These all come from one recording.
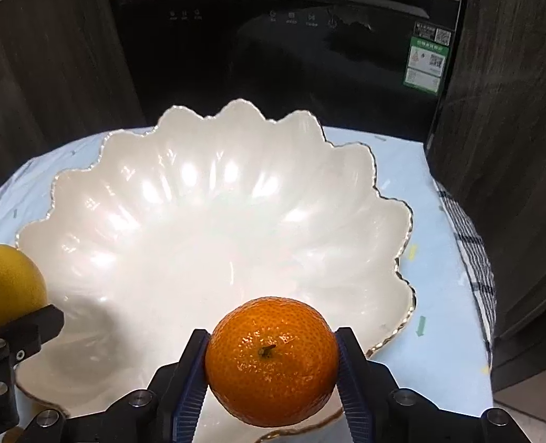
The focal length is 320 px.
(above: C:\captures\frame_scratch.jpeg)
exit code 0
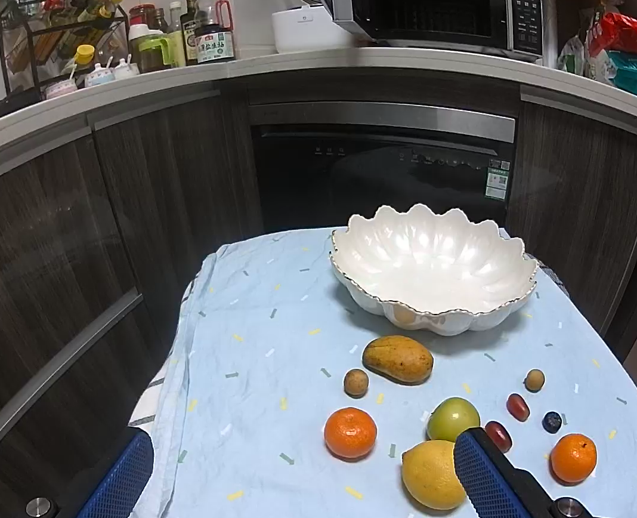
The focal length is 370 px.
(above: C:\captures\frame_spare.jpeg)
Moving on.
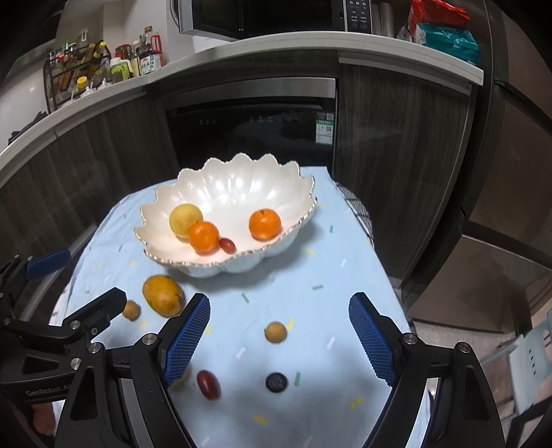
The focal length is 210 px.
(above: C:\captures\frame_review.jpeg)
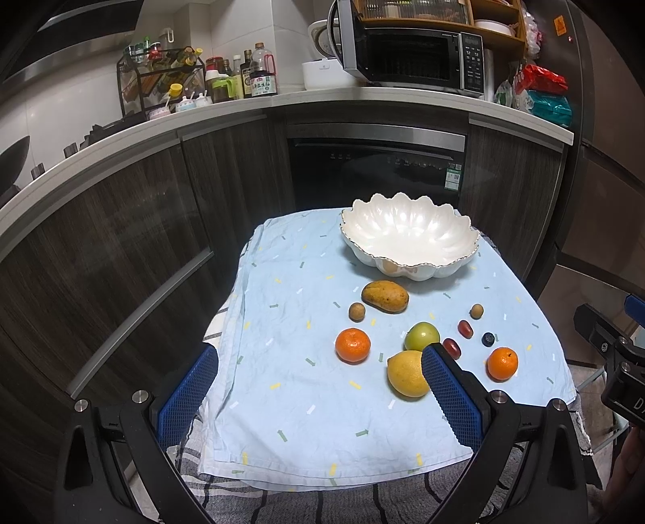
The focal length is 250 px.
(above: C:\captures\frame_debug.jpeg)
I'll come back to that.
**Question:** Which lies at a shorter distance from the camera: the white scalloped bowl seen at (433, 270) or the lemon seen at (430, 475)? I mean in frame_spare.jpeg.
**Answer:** The lemon.

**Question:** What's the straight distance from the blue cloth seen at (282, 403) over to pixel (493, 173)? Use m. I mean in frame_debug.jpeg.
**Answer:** Around 0.757 metres.

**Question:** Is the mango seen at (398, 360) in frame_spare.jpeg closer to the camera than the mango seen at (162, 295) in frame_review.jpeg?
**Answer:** No.

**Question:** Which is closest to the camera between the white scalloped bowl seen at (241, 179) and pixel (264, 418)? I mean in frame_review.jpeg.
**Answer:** Pixel (264, 418).

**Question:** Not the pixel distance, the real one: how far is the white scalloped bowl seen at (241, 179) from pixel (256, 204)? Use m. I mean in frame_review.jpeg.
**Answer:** Around 0.067 metres.

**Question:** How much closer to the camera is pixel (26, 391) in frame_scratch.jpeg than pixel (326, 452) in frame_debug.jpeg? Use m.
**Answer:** 0.096 metres.

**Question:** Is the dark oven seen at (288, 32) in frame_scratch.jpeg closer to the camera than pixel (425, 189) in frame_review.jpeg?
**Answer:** Yes.

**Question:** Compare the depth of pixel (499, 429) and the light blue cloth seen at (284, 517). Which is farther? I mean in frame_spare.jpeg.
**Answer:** Pixel (499, 429).

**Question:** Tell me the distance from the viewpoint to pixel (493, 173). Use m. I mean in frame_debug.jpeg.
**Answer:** Around 0.545 metres.

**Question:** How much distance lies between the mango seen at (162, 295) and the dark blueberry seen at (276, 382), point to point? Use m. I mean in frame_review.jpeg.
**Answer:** Around 0.162 metres.

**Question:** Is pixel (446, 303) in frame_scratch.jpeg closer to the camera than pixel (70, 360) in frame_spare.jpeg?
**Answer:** Yes.

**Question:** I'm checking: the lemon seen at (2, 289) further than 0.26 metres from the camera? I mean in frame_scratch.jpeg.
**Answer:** No.

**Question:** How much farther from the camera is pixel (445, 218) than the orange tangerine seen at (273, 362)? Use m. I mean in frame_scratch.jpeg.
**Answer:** Around 0.171 metres.

